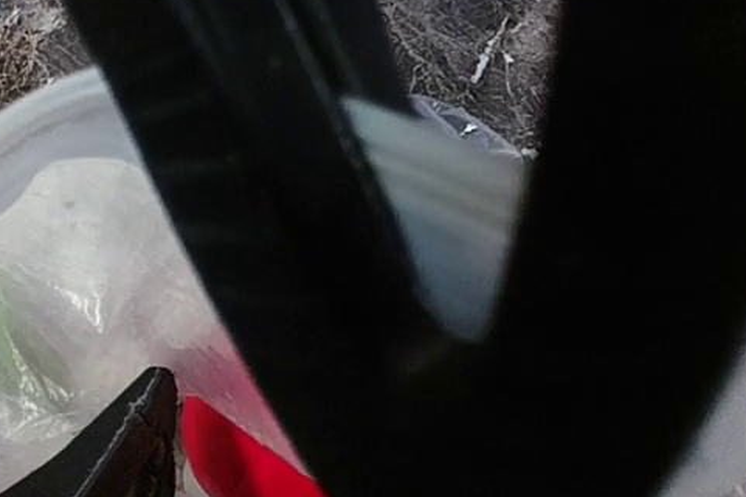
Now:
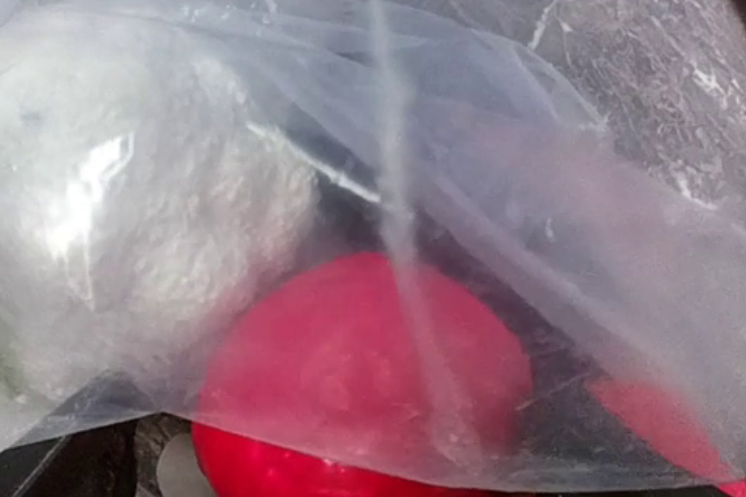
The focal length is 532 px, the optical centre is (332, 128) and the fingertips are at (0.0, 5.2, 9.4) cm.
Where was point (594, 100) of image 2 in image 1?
[531, 125]
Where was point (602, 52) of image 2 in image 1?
[541, 78]
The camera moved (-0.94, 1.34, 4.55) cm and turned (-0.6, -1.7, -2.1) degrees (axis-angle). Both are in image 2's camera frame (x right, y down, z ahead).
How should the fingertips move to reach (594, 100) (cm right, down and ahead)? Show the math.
In image 1: (531, 125)
Lens distortion: too large to triangulate
Estimated depth ≈ 25.3 cm
Right of the camera ≈ 13.6 cm
Down from the camera ≈ -1.5 cm
Offset = (right, down, depth) - fingertips = (13.6, -1.5, 25.3) - (0.0, 5.2, 9.4) = (13.6, -6.7, 15.9) cm
Between the fingers? no
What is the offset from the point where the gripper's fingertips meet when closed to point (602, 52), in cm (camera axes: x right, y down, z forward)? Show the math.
In image 1: (541, 78)
Lens distortion: too large to triangulate
Estimated depth ≈ 28.2 cm
Right of the camera ≈ 15.8 cm
Down from the camera ≈ -4.5 cm
Offset = (right, down, depth) - fingertips = (15.8, -4.5, 28.2) - (0.0, 5.2, 9.4) = (15.8, -9.7, 18.8) cm
Between the fingers? no
